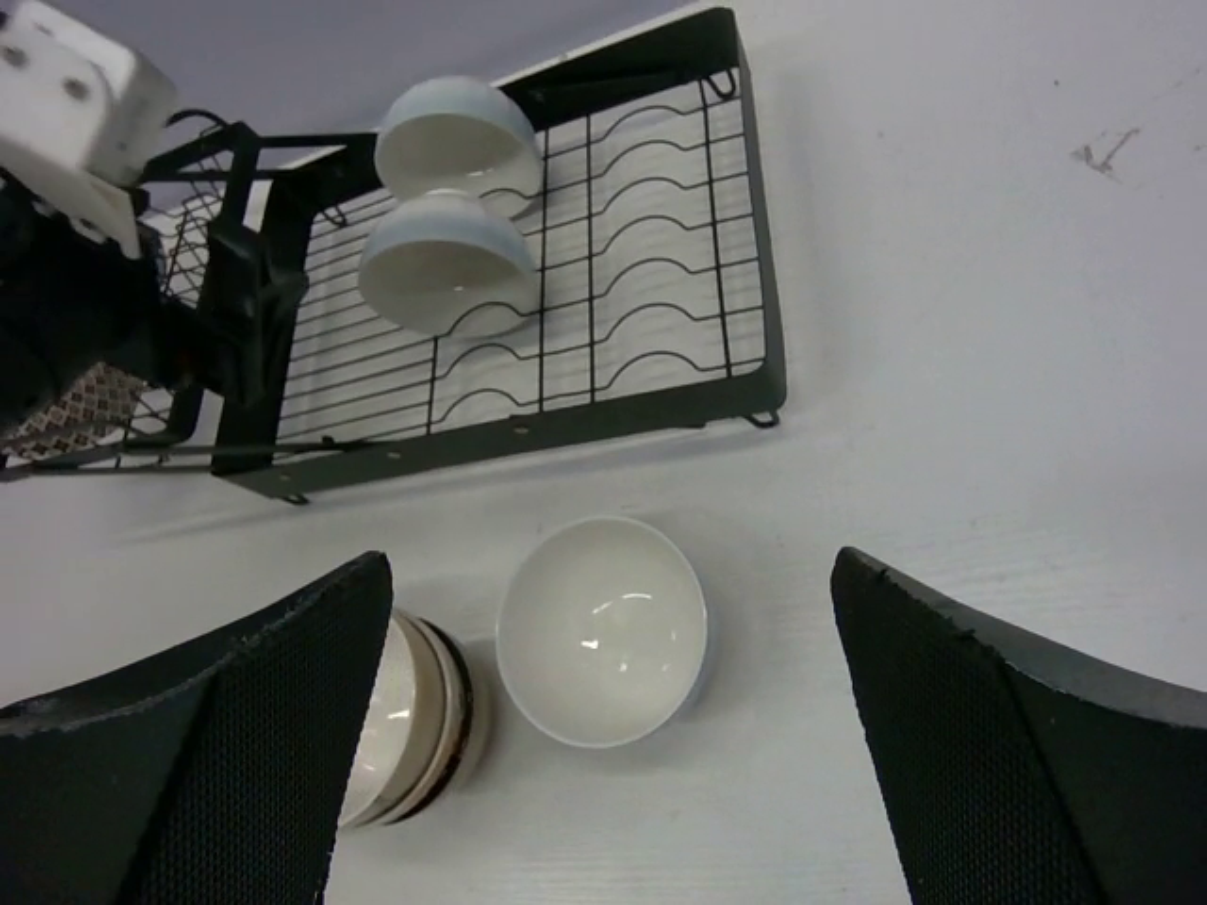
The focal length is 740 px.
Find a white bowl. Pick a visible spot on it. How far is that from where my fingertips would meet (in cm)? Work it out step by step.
Where the fingertips would meet: pixel (611, 553), depth ≈ 14.9 cm
White bowl: pixel (604, 632), depth ≈ 44.2 cm
Ahead = object depth − fingertip depth = 44.2 − 14.9 = 29.3 cm
Right of the fingertips ≈ -0.7 cm
Down from the fingertips ≈ 8.2 cm
Straight-line distance = √(ahead² + right² + down²) = √(29.3² + (-0.7)² + 8.2²) = 30.4 cm
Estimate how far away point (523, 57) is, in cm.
66.1
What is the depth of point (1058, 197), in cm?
42.8
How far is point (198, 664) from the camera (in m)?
0.088
